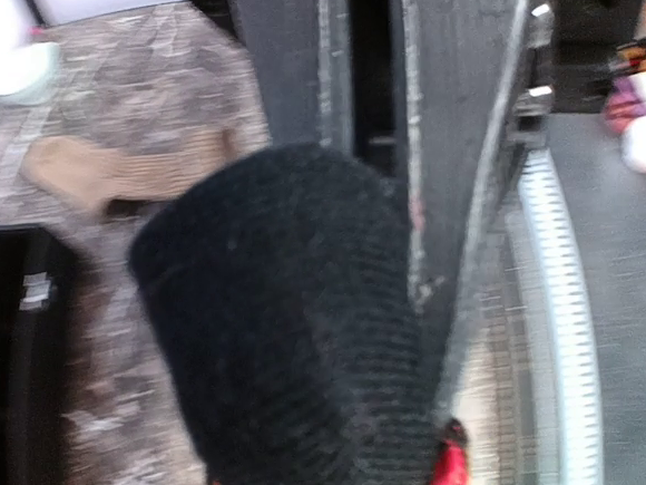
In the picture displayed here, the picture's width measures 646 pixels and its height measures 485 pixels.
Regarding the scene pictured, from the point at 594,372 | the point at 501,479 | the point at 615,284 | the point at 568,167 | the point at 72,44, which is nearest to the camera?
the point at 501,479

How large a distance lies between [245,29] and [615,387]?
45.1 cm

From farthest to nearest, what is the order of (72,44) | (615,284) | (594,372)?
(72,44) > (615,284) > (594,372)

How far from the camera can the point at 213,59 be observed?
462 mm

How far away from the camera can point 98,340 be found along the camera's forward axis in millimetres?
313

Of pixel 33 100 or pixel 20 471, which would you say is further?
pixel 33 100

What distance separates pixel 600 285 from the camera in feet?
1.146

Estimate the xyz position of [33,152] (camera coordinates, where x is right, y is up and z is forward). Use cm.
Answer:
(-38.3, 12.2, 39.8)

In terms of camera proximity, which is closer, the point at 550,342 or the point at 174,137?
the point at 550,342

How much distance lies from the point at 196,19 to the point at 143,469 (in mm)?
594

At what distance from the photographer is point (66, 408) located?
272 mm

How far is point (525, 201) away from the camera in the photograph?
0.386m

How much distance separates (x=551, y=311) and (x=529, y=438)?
5.08 inches

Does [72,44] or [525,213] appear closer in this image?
[525,213]

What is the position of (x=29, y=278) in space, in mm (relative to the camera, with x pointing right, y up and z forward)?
(-248, -29, 256)

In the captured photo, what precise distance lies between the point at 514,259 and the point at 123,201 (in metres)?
0.417

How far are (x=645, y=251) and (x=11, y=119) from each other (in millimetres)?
905

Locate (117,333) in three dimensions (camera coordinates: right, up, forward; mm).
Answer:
(-193, -85, 317)

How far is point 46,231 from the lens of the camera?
275mm

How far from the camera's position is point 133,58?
18.32 inches

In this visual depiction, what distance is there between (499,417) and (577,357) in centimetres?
10.9

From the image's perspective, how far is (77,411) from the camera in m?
0.284

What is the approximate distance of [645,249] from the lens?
0.370m
